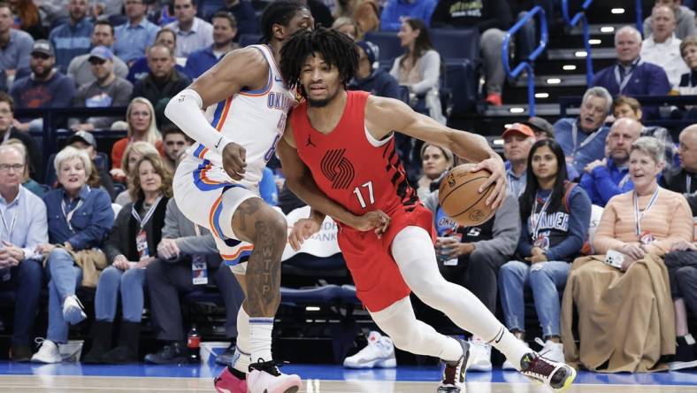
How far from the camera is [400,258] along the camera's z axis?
918 cm

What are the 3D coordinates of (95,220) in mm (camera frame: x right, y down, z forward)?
(-1880, 181, 15703)

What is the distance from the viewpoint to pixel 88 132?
727 inches

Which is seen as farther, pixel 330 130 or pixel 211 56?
pixel 211 56

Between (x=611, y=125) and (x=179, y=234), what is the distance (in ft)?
11.8

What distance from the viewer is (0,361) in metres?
15.1

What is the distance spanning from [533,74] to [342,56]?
12.6m

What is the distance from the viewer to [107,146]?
1915 cm

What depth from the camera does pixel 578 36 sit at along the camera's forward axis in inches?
891

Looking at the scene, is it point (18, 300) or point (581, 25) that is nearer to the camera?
point (18, 300)

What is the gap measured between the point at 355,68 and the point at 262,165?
712mm

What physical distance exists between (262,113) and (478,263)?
183 inches

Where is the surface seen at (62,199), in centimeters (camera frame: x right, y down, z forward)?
(-216, 2, 1592)

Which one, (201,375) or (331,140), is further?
(201,375)

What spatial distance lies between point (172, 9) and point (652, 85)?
27.3ft

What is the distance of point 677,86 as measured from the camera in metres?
18.5

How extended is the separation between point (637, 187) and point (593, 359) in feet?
4.76

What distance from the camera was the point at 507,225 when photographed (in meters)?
14.2

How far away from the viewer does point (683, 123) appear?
1664cm

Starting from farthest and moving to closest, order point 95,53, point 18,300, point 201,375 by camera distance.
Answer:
point 95,53 → point 18,300 → point 201,375

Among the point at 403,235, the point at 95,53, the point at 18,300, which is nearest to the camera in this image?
the point at 403,235

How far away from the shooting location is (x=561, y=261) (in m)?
14.2

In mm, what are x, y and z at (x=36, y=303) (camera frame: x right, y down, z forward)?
(-2234, 764, 15113)
